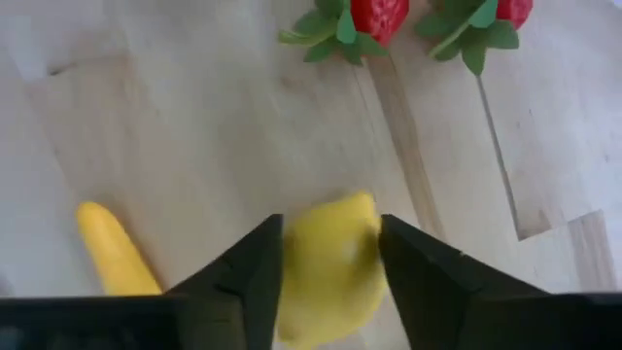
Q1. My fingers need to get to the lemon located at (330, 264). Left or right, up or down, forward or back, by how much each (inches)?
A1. Left 0.1 inches, then down 0.4 inches, then back 0.3 inches.

